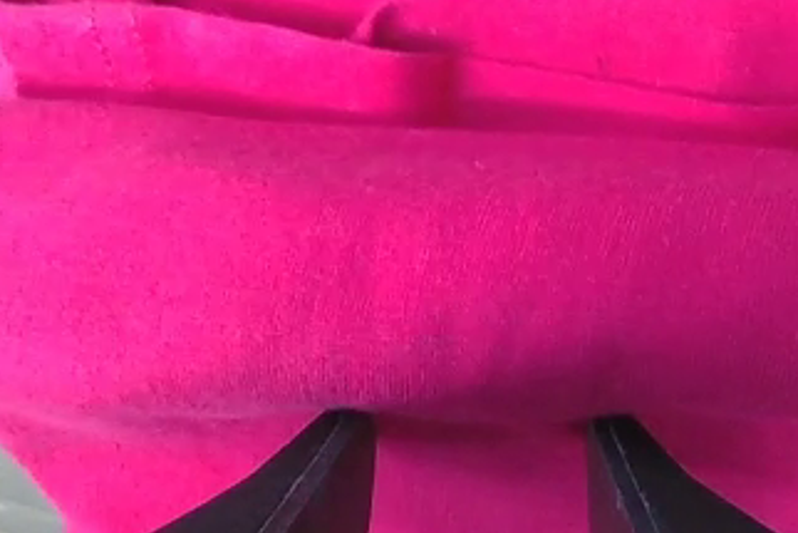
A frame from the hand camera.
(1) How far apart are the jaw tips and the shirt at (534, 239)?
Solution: Around 0.035 m to the shirt at (534, 239).
